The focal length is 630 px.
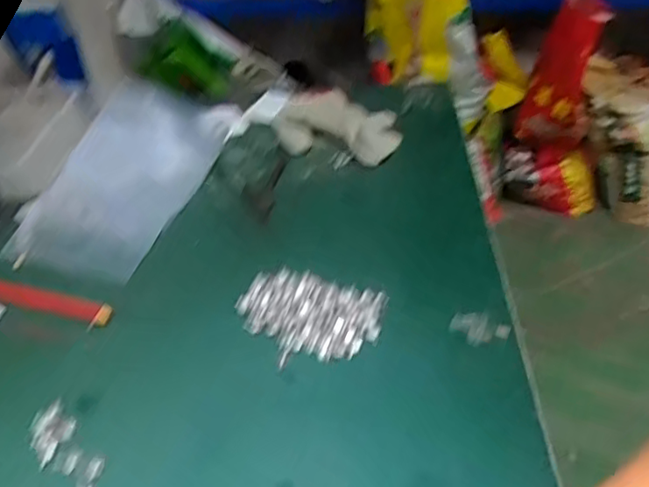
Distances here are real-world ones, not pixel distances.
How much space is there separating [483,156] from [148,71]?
970mm

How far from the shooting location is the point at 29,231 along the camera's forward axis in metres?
0.648

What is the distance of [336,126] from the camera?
770mm

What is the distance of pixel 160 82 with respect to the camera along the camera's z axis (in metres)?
1.726

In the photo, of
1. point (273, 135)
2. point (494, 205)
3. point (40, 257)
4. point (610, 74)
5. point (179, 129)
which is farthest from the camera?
point (610, 74)

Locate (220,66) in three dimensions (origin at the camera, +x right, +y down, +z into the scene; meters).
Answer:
(-0.284, -0.484, 1.722)

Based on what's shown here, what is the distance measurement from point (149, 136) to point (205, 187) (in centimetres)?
8.9

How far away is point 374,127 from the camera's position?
746 millimetres

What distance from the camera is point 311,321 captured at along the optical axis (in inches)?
20.62

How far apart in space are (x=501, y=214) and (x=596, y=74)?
738mm

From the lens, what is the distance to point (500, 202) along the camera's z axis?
6.055 ft

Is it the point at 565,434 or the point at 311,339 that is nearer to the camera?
the point at 311,339

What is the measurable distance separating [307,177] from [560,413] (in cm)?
88.4

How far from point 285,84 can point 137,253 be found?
1352mm

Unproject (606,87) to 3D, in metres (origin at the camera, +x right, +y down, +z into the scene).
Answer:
(1.040, -0.576, 2.283)

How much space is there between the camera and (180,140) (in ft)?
2.398

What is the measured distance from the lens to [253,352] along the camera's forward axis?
1.670 feet

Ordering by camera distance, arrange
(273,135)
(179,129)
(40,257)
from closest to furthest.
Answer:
1. (40,257)
2. (179,129)
3. (273,135)

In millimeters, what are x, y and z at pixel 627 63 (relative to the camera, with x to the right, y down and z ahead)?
(1030, -612, 2102)

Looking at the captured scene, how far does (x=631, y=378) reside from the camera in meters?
1.405

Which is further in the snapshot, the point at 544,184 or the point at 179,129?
the point at 544,184

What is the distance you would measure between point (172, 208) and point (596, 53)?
5.777 ft

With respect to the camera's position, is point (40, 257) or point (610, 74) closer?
point (40, 257)
